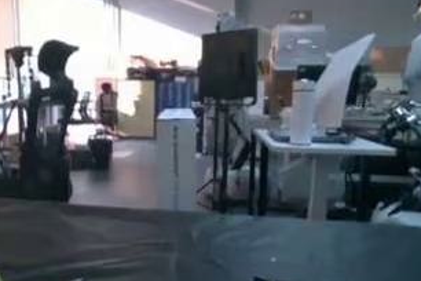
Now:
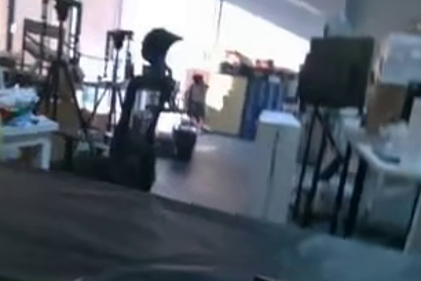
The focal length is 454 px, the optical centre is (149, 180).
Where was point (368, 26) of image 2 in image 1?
[257, 20]
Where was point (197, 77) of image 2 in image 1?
[105, 86]
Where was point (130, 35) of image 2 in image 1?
[29, 50]
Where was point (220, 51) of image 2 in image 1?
[125, 57]
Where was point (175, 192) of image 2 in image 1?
[97, 201]
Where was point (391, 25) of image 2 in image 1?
[278, 17]
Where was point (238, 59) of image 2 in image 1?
[143, 64]
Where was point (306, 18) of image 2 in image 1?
[201, 18]
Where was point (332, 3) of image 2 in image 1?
[222, 2]
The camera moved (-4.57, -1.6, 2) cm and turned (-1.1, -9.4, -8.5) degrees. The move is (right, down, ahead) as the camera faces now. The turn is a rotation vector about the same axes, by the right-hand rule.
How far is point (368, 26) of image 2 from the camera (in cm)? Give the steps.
Match in image 1: (257, 20)
Lens distortion: small
With the camera's turn undone = (257, 20) rotated by (1.1, 9.4, 8.5) degrees = (366, 25)
Shift in x = 366 − 368 = -2 px, too small to triangulate
Depth ≈ 645.6 cm
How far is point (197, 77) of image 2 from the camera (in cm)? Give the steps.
Match in image 1: (105, 86)
Lens distortion: small
With the camera's turn undone = (105, 86) rotated by (1.1, 9.4, 8.5) degrees = (194, 77)
Shift in x = 194 − 197 = -3 px, too small to triangulate
Depth ≈ 675.7 cm
